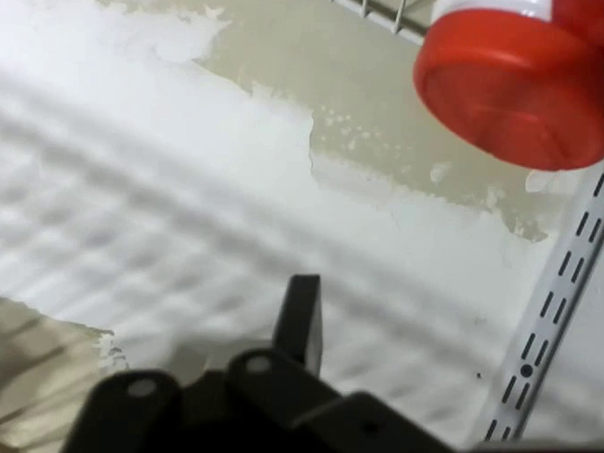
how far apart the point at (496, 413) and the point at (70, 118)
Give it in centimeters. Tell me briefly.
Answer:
The straight-line distance between the point at (496, 413) and the point at (70, 118) is 35.6 cm.
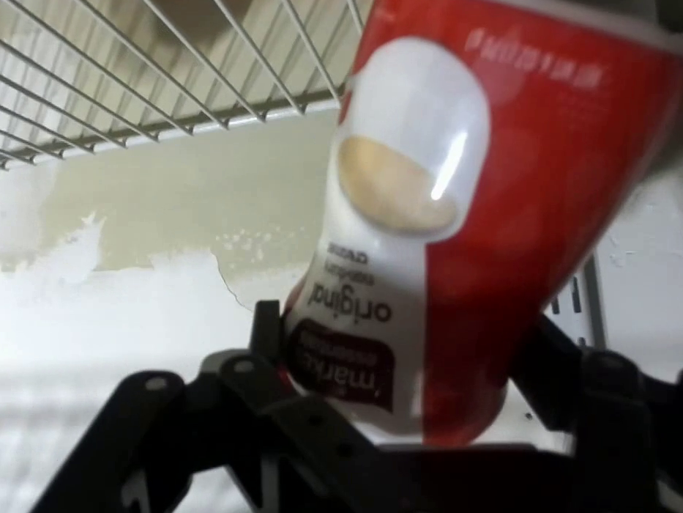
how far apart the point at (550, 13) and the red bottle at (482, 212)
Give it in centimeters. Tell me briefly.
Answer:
The straight-line distance between the point at (550, 13) and the red bottle at (482, 212) is 3.8 cm.
